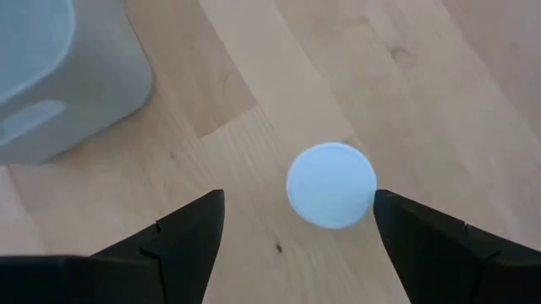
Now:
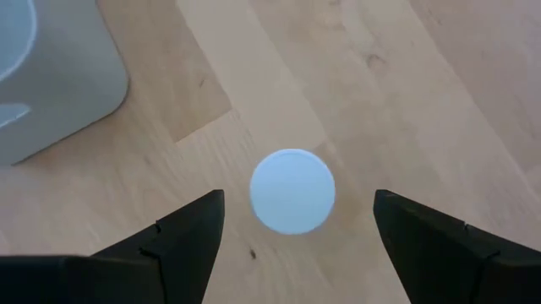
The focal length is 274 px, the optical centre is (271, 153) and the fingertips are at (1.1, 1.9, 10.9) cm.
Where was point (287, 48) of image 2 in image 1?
[311, 44]
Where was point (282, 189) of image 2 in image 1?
[323, 179]
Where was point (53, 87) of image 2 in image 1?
[86, 85]
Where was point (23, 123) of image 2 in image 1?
[56, 121]
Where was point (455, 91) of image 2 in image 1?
[483, 84]
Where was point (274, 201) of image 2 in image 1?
[315, 191]
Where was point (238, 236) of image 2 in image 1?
[264, 230]
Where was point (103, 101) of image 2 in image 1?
[129, 98]
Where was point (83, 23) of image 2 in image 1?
[111, 23]
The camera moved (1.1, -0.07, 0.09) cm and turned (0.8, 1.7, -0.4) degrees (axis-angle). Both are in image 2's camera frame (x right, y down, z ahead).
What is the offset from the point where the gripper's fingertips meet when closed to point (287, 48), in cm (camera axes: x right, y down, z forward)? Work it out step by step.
Match in image 1: (311, 44)
Lens distortion: small
Corrected for the turn = (311, 44) rotated by (-0.8, -1.7, 0.4) degrees = (303, 49)
Disparity in x = 303 - 287 = 16 px
Pixels from centre = 303 - 271 = 32 px
Depth = (focal length * move right - pixels from centre * move ahead) / disparity = (274 * 1.1 - 32 * 0.09) / 16 = (301.4 - 2.88) / 16 = 298.52 / 16 = 18.7 cm
Right of the camera = (x - centre x) * depth / focal length = (287 - 271) * 18.7 / 274 = 1.1 cm
Down from the camera = (y - centre y) * depth / focal length = (48 - 153) * 18.7 / 274 = -7.2 cm
From the fingertips = (right, down, depth) - fingertips = (1.1, -7.2, 18.7) - (1.1, 1.9, 10.9) = (0.0, -9.1, 7.8) cm
Between the fingers? no
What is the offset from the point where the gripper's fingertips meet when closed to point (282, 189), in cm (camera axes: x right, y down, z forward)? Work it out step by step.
Match in image 1: (323, 179)
Lens distortion: small
Corrected for the turn = (323, 179) rotated by (-0.8, -1.7, 0.4) degrees = (314, 183)
Disparity in x = 314 - 282 = 32 px
Pixels from centre = 314 - 271 = 43 px
Depth = (focal length * move right - pixels from centre * move ahead) / disparity = (274 * 1.1 - 43 * 0.09) / 32 = (301.4 - 3.87) / 32 = 297.53 / 32 = 9.3 cm
Right of the camera = (x - centre x) * depth / focal length = (282 - 271) * 9.3 / 274 = 0.4 cm
Down from the camera = (y - centre y) * depth / focal length = (189 - 153) * 9.3 / 274 = 1.2 cm
From the fingertips = (right, down, depth) - fingertips = (0.4, 1.2, 9.3) - (1.1, 1.9, 10.9) = (-0.7, -0.7, -1.6) cm
Between the fingers? maybe
